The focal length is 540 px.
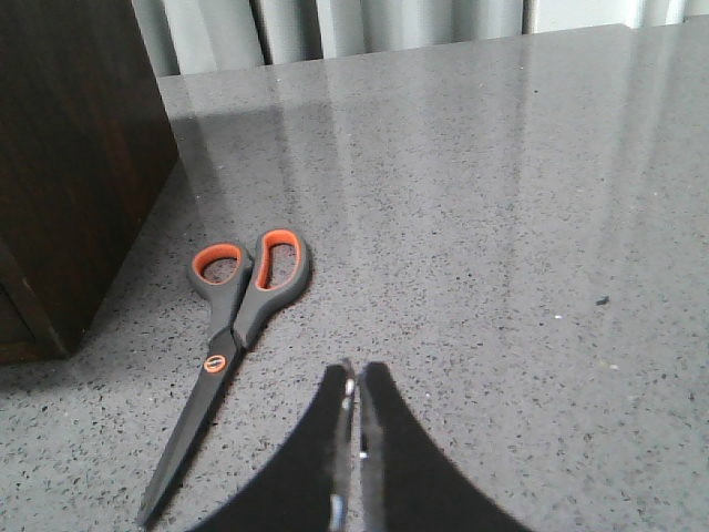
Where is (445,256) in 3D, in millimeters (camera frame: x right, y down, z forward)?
(55, 1, 342)

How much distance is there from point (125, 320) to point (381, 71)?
44.6 cm

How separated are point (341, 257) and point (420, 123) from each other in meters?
0.216

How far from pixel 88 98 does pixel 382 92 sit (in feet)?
1.076

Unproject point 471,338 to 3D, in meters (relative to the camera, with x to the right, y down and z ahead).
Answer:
(0.058, 0.044, 0.282)

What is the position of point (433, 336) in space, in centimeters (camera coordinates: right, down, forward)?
(4.0, 4.3, 28.6)

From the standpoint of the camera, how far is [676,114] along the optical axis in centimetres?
46.8

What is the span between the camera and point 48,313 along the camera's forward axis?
0.281 m

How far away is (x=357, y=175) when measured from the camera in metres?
0.443

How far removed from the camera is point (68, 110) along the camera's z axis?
31.4 cm

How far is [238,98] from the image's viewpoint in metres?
0.622

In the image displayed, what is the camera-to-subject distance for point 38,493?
0.234 metres

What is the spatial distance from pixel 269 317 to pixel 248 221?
11.2 centimetres

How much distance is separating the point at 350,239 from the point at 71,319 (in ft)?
0.568

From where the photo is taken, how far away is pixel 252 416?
0.256m

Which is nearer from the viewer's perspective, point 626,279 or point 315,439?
point 315,439

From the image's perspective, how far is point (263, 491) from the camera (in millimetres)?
69

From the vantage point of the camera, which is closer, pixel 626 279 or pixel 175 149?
pixel 626 279

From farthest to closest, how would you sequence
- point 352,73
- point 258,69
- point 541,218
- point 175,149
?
point 258,69 → point 352,73 → point 175,149 → point 541,218

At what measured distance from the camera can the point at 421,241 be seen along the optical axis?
0.359 m

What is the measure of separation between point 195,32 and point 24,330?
50.8 cm

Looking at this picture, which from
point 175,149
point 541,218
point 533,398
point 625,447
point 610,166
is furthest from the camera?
point 175,149

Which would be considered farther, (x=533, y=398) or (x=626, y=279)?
(x=626, y=279)
